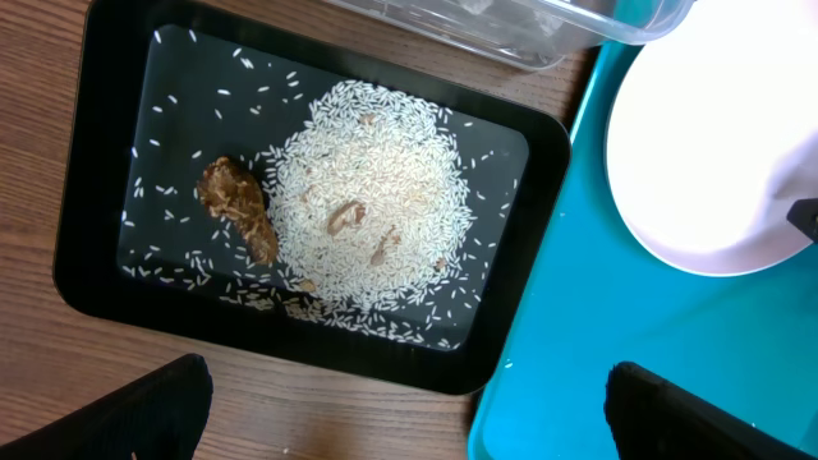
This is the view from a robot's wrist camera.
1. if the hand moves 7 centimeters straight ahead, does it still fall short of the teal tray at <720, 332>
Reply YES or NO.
YES
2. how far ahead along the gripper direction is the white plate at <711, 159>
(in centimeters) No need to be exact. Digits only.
21
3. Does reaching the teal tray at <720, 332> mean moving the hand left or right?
right
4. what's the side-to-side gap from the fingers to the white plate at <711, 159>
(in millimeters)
208 right
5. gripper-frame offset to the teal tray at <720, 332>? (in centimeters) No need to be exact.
24 right; 14 down; 18 forward
